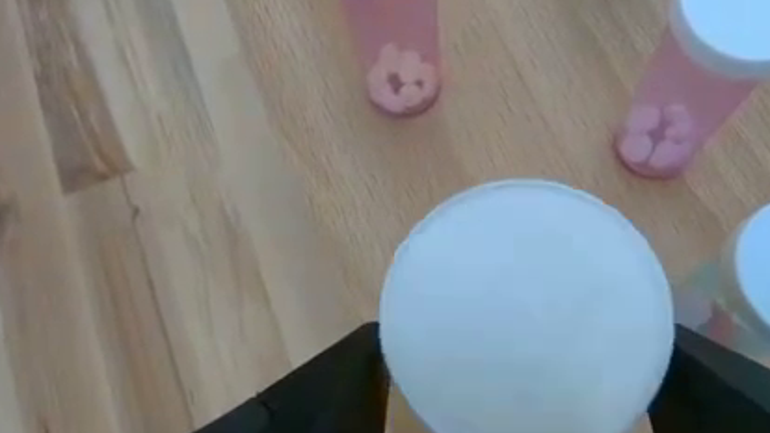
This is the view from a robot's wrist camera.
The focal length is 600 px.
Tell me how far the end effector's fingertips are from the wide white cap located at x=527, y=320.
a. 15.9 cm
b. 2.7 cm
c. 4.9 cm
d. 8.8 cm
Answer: b. 2.7 cm
